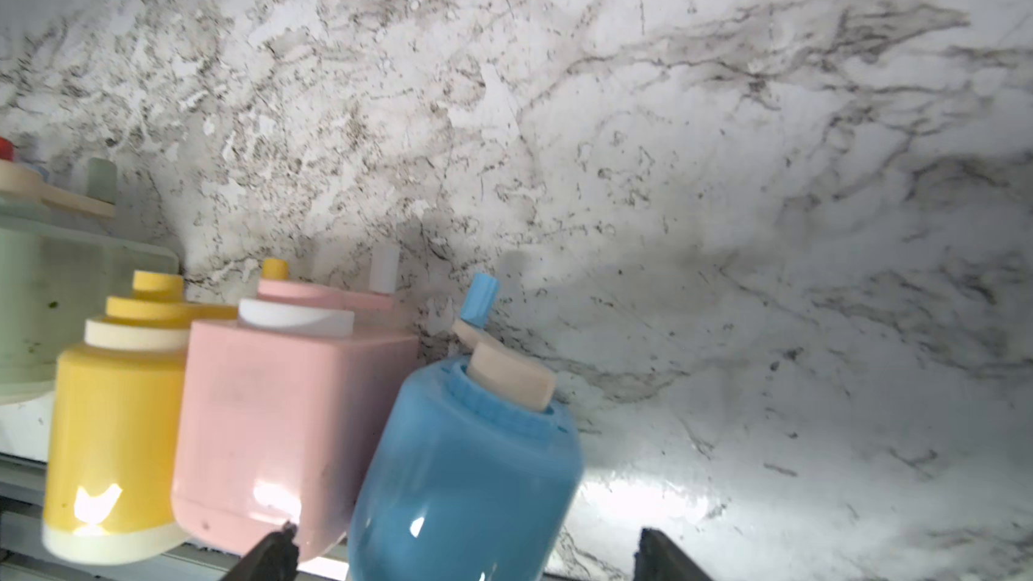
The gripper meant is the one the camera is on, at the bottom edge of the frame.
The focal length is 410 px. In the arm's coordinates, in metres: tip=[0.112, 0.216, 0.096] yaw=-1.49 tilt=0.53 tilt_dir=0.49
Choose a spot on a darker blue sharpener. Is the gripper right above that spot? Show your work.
Darker blue sharpener: at (465, 477)
Spot straight below the gripper: (475, 543)
Offset right in the picture ~ -0.003 m
Offset up in the picture ~ 0.015 m
Picture right, in the arm's axes = (cos(yaw), sin(yaw)) = (cos(-1.49), sin(-1.49)) = (0.081, -0.997)
Picture up, in the arm's axes = (-sin(yaw), cos(yaw)) = (0.997, 0.081)
Move = offset right * picture right + offset up * picture up = -0.003 * (0.081, -0.997) + 0.015 * (0.997, 0.081) = (0.015, 0.004) m
Target = tip + move = (0.112, 0.216) + (0.015, 0.004) = (0.127, 0.220) m
Distance to move = sqrt(0.015**2 + 0.004**2) = 0.016 m
Lined up (within 0.02 m)? 0.016 < 0.02, so yes
